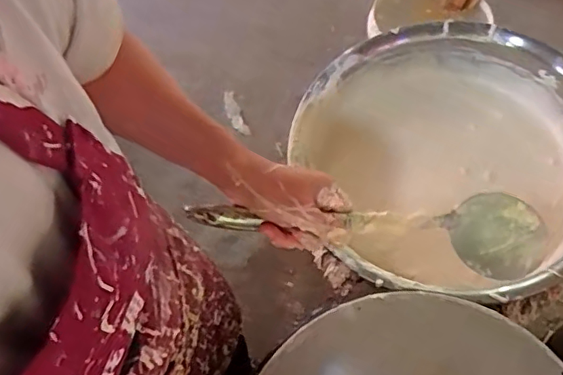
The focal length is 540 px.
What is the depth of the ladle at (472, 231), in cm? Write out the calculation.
Opposite edges: (193, 206), (532, 272)
True size ≈ 33.3 cm
Apparent size = √((532 − 193)² + (272 − 206)²) = 345 px
Distance from the camera = focal length × true size / apparent size = 540 × 33.3 / 345 = 52.1 cm
